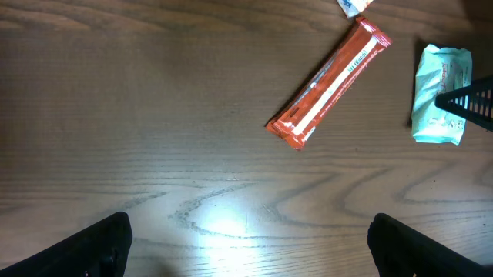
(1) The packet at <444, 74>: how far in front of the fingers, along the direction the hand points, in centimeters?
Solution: About 26.7 cm along the axis.
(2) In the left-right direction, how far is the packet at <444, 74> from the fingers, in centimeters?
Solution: 26.4 cm to the right.
